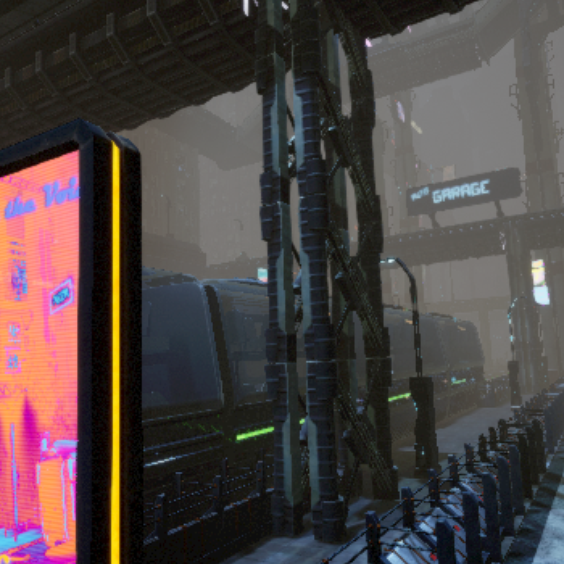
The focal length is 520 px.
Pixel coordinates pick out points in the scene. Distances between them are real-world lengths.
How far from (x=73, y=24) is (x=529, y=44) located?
38.1 metres

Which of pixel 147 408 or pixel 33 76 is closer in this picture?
pixel 147 408

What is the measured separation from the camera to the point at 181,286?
11094mm

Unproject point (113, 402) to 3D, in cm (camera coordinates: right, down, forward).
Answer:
(-116, 84, 367)

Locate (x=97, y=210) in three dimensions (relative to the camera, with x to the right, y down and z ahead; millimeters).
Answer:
(-1264, -492, 3693)

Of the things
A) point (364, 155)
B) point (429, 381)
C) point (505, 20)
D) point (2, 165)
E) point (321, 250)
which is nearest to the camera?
point (2, 165)

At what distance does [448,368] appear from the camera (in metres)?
24.4

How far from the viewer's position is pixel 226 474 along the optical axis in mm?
9676

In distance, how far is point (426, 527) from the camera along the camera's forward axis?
22.9 feet

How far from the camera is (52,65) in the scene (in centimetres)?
1363

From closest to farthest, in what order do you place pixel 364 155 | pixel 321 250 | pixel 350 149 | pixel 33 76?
pixel 321 250 → pixel 350 149 → pixel 364 155 → pixel 33 76

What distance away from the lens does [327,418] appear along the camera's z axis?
28.9 feet

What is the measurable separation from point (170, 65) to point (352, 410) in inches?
362

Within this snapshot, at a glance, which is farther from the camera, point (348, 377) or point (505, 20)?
point (505, 20)

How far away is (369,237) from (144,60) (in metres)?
6.84

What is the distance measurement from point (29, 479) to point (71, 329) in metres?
2.45

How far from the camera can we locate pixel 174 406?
35.6 feet

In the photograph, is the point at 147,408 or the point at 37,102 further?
the point at 37,102

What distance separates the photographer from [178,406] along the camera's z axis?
10788mm

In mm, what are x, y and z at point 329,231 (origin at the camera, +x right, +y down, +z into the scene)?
(912, -936, 9596)

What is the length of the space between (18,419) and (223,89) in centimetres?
951

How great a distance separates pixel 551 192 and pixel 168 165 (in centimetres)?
4028

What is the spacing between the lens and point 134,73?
1289 cm
